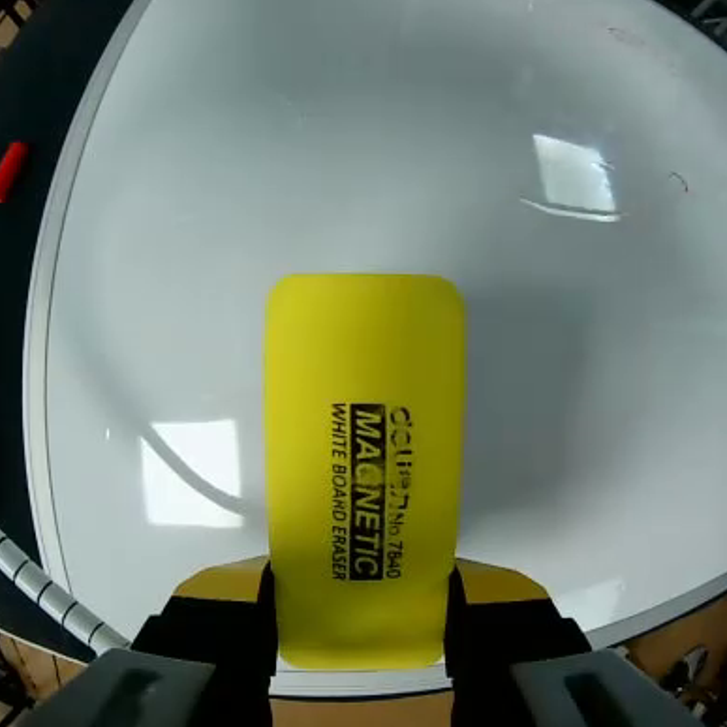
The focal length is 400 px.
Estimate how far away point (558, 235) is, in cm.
15.8
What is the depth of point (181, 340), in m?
0.15
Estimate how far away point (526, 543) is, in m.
0.16
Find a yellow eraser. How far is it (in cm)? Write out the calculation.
Location: (365, 346)
Opposite edges: (267, 471), (459, 471)
Size in the image = 459 - 267 = 192 px
True size: about 4.3 cm
Depth = focal length * true size / size in the image = 400 * 4.3 / 192 = 9.0 cm
